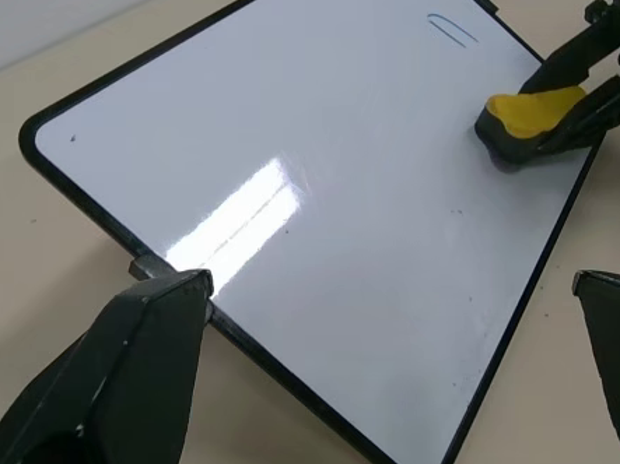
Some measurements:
How far into the scene is pixel [427, 119], counting from the camera? Answer in a sentence.
Measured from the camera, pixel [427, 119] is 27.1 cm away.
What's the z-distance of pixel [374, 58] from the camera? Answer in a sentence.
The distance from the camera to pixel [374, 58] is 27.6 cm.
Work out which of pixel [181, 153] and pixel [613, 375] is closer to the camera. Answer in a sentence.
In the depth comparison of pixel [181, 153] and pixel [613, 375], the closer one is pixel [613, 375].
Give the 3D distance separating pixel [275, 229] and pixel [427, 119]. Answer in a sentence.
The 3D distance between pixel [275, 229] and pixel [427, 119] comes to 11.0 cm.
Pixel [275, 229] and pixel [451, 58]: which one is nearer to the camera? Answer in a sentence.
Between pixel [275, 229] and pixel [451, 58], the one closer to the camera is pixel [275, 229].
